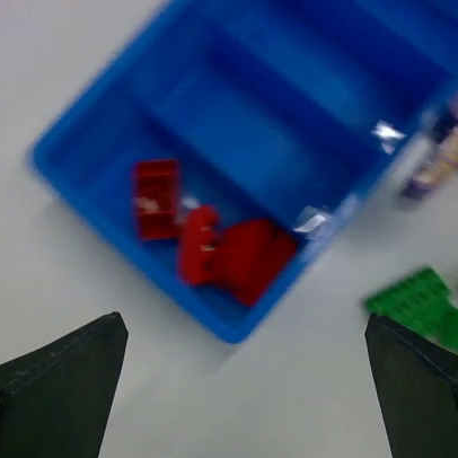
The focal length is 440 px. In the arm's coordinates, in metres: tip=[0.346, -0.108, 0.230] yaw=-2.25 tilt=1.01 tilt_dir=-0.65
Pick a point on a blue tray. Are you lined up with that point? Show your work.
Blue tray: pixel (265, 95)
Going straight down, the gripper lands at: (270, 331)
Offset right in the picture ≈ 0.000 m
Offset up in the picture ≈ 0.205 m
Picture right, in the arm's axes = (cos(yaw), sin(yaw)) = (cos(-2.25), sin(-2.25)) = (-0.628, -0.778)
Picture up, in the arm's axes = (-sin(yaw), cos(yaw)) = (0.778, -0.628)
Move = offset right × picture right + offset up × picture up = 0.000 × (-0.628, -0.778) + 0.205 × (0.778, -0.628) = (0.159, -0.129) m
New position = tip + move = (0.346, -0.108) + (0.159, -0.129) = (0.505, -0.237) m
Distance to move = √(0.159² + (-0.129)²) = 0.205 m
Lined up (within 0.02 m)? 0.205 ≥ 0.02, so no
